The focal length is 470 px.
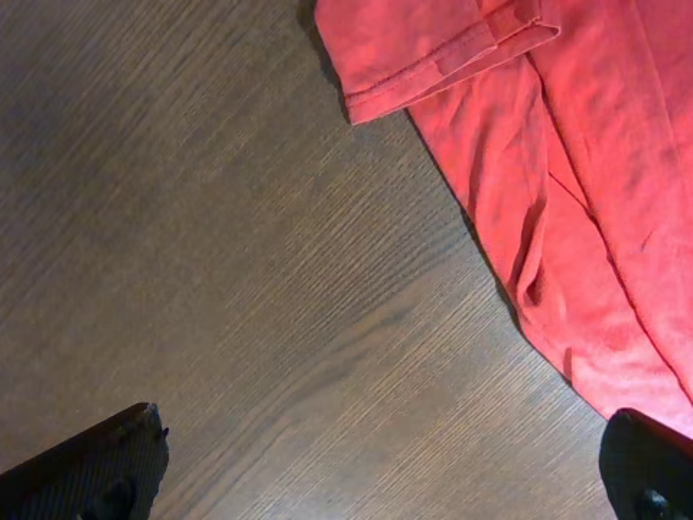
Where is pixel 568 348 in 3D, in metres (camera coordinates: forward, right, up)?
(0.277, 0.136, -0.055)

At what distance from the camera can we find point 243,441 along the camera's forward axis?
30.2cm

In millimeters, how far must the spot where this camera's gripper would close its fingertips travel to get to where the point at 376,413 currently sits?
212

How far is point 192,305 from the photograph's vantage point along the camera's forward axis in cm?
28.5

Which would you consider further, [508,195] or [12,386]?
[12,386]

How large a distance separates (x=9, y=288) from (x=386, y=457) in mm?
248

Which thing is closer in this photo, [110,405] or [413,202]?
[413,202]

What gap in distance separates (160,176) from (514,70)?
204 millimetres

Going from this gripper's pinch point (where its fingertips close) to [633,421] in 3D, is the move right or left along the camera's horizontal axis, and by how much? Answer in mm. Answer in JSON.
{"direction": "right", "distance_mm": 45}

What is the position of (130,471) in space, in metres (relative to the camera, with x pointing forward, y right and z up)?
(0.086, -0.038, -0.038)

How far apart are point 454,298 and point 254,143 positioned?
0.146 m

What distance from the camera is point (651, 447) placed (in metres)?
0.075

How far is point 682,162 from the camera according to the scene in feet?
0.823

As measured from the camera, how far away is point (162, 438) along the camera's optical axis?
0.328 feet

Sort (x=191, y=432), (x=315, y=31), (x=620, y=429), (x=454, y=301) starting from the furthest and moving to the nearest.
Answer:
(x=191, y=432) > (x=454, y=301) > (x=315, y=31) > (x=620, y=429)

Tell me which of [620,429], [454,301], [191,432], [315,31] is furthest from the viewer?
[191,432]

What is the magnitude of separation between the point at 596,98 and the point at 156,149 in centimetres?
24.5

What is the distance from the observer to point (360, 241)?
0.275m

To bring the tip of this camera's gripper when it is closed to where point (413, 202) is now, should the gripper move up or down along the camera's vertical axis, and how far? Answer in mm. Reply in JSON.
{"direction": "up", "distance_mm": 67}

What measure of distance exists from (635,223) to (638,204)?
1.1 cm

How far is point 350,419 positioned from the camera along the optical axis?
29.8cm

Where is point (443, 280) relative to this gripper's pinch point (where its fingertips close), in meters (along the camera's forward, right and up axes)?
(0.183, 0.052, 0.022)

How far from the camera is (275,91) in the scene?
0.850ft

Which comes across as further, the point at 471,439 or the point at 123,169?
the point at 471,439

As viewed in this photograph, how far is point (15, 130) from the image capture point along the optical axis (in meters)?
0.267

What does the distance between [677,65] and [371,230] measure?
0.192 m

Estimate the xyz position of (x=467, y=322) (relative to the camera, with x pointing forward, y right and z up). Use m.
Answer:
(0.283, 0.074, -0.038)
